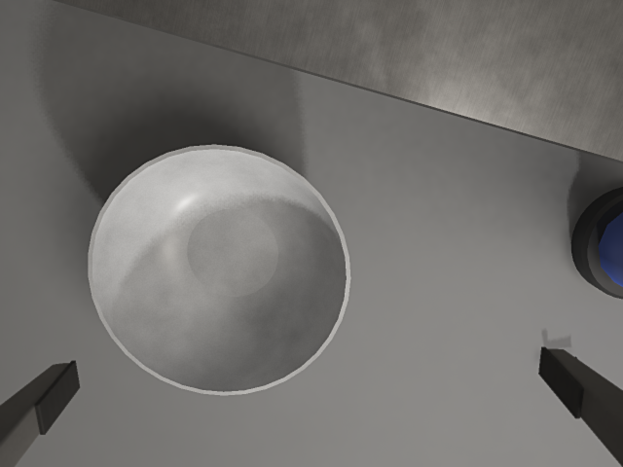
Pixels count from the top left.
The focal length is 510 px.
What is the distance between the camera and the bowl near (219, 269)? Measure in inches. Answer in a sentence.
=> The camera's distance to the bowl near (219, 269) comes out to 16.6 in.
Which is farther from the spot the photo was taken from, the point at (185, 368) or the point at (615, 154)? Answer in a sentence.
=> Measured from the camera, the farther of the point at (185, 368) and the point at (615, 154) is the point at (615, 154).
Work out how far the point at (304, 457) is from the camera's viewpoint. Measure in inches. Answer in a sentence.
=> Measured from the camera, the point at (304, 457) is 18.4 in away.
